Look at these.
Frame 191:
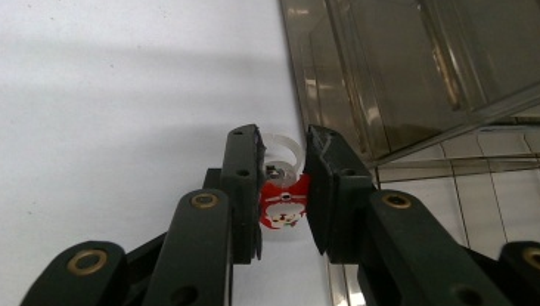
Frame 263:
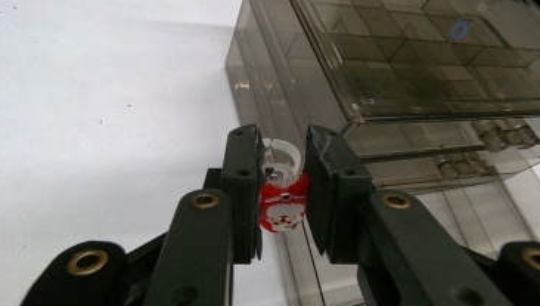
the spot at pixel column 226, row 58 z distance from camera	10.2in
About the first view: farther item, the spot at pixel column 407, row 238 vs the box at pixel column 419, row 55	The box at pixel column 419, row 55
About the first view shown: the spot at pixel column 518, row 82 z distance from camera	2.5in
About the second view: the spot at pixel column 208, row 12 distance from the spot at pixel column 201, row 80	3.3in
